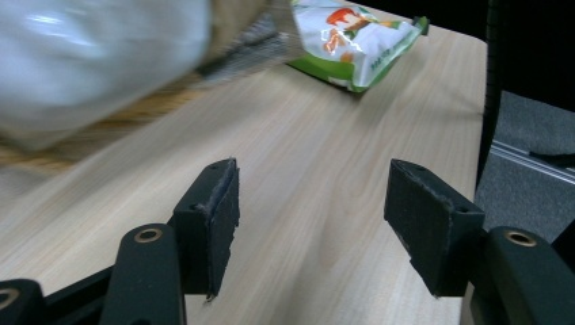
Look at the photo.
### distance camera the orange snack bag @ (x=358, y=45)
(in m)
Roughly 0.233 metres.

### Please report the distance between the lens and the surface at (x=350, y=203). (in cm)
The camera is 18.3 centimetres from the surface at (x=350, y=203).

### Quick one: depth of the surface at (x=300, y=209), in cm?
The camera is 17.8 centimetres from the surface at (x=300, y=209).

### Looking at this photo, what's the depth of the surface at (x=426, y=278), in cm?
The surface at (x=426, y=278) sits about 7.9 centimetres away.

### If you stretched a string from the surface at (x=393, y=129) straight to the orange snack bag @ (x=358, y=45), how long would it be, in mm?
Roughly 72 millimetres in a straight line.

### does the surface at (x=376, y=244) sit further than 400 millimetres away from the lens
no

